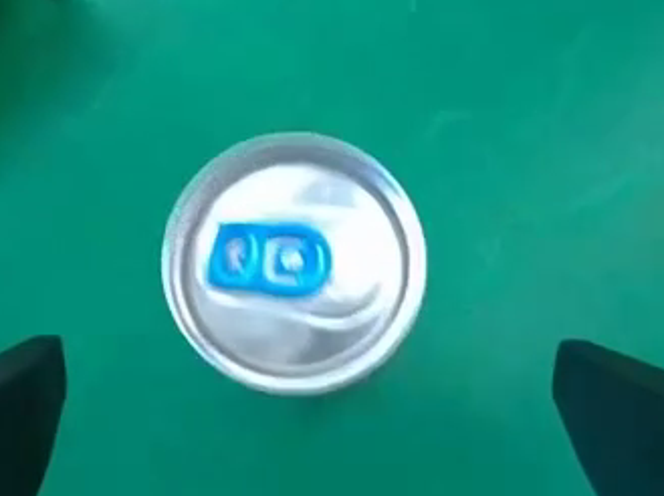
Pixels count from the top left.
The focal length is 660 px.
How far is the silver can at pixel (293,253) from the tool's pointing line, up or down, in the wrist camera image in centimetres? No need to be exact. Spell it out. one centimetre up
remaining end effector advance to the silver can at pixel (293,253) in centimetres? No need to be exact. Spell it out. three centimetres
